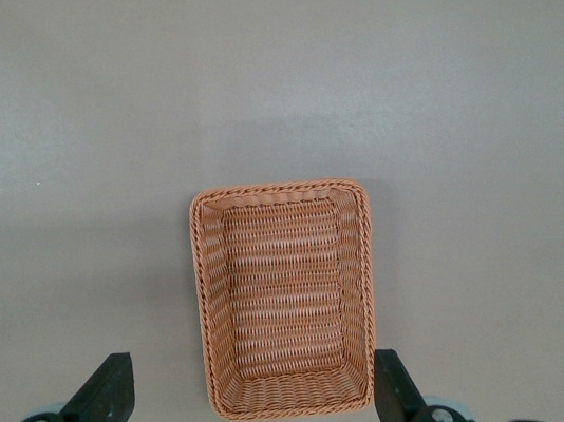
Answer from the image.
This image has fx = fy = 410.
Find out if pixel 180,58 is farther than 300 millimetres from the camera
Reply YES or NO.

YES

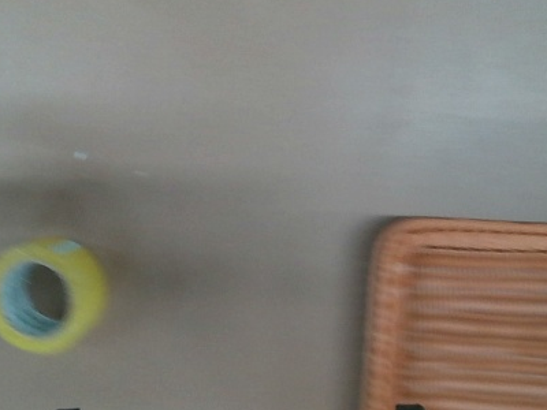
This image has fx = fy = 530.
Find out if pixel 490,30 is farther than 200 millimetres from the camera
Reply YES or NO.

YES

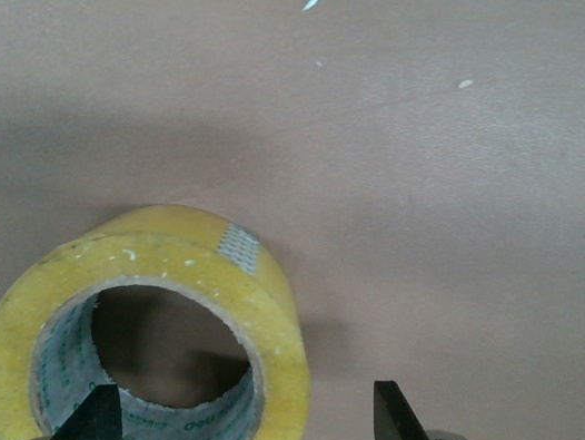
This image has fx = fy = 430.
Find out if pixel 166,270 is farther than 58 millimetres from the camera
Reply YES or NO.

YES

